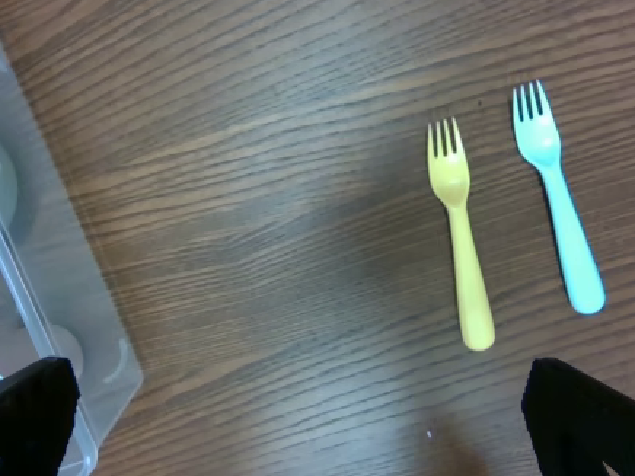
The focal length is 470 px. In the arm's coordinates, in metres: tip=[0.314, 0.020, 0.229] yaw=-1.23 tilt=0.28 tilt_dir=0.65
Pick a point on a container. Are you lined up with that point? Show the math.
Container: pixel (35, 200)
Where the gripper would land: (325, 208)
Error right in the picture ≈ -0.191 m
Error up in the picture ≈ 0.007 m
Picture right, in the arm's axes = (cos(yaw), sin(yaw)) = (cos(-1.23), sin(-1.23)) = (0.334, -0.942)
Picture up, in the arm's axes = (-sin(yaw), cos(yaw)) = (0.942, 0.334)
Move = error right × picture right + error up × picture up = -0.191 × (0.334, -0.942) + 0.007 × (0.942, 0.334) = (-0.057, 0.182) m
Target = tip + move = (0.314, 0.020) + (-0.057, 0.182) = (0.257, 0.202) m
Distance to move = √((-0.057)² + 0.182²) = 0.191 m
Lined up (within 0.02 m)? 0.191 ≥ 0.02, so no
